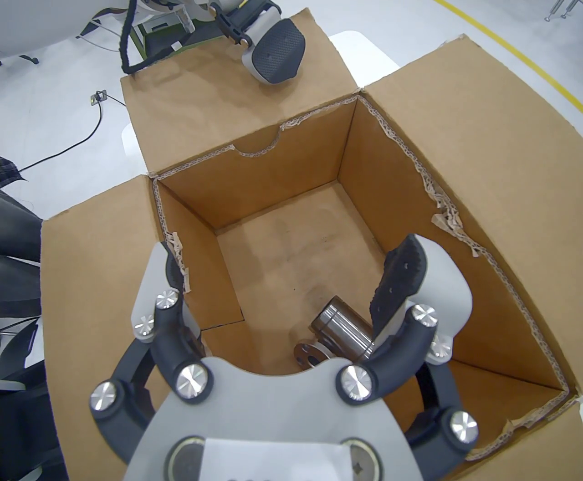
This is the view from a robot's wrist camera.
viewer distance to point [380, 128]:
0.205 m.
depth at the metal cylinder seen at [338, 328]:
0.244 m.
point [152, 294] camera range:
0.087 m.
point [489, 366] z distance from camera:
0.191 m.
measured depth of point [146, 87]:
0.214 m.
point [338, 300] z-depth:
0.262 m.
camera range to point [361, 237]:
0.320 m.
